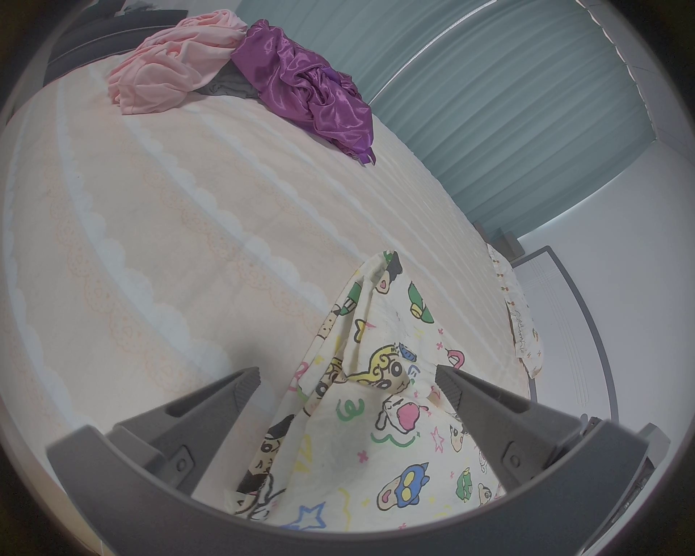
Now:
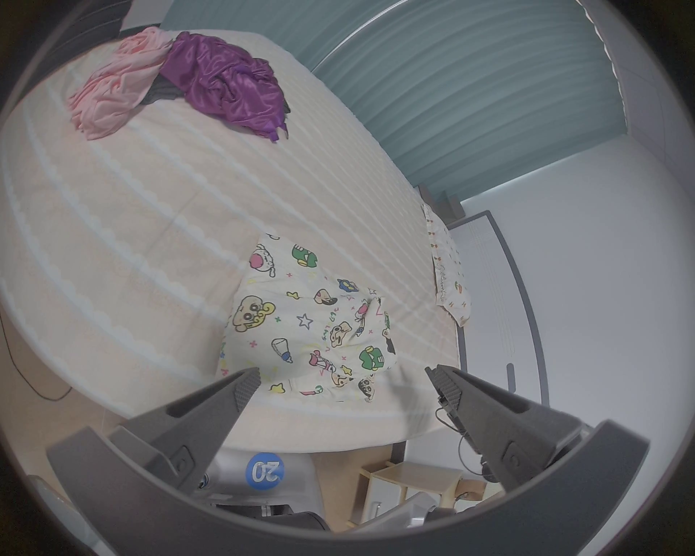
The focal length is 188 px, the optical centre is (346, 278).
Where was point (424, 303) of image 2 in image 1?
[510, 357]
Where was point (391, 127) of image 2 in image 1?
[446, 165]
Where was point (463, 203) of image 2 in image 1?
[520, 240]
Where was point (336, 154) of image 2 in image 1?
[416, 188]
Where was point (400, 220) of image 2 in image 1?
[477, 263]
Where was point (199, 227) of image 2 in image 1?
[290, 263]
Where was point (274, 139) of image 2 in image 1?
[363, 162]
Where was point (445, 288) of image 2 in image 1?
[524, 337]
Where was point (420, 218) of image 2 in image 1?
[487, 259]
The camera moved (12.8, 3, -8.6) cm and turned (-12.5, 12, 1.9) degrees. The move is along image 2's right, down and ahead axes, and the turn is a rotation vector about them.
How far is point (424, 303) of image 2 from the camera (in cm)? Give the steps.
Match in image 1: (510, 357)
Lens distortion: too large to triangulate
Depth ≈ 69.2 cm
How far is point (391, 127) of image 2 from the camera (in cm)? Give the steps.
Match in image 1: (446, 165)
Lens distortion: too large to triangulate
Depth ≈ 116.4 cm
